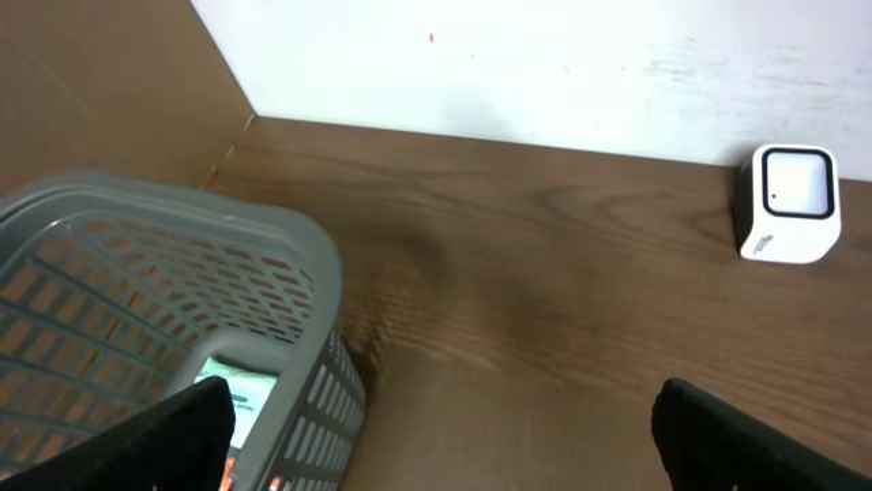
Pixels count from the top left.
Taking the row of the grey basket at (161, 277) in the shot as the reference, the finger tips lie below it.
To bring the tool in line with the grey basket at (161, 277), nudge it left.
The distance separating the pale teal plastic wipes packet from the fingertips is 449 millimetres.
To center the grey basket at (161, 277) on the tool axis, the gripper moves 273 millimetres left and 146 millimetres down.
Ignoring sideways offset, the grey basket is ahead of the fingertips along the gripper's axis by 302 millimetres.
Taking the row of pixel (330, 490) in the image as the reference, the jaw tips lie above it.
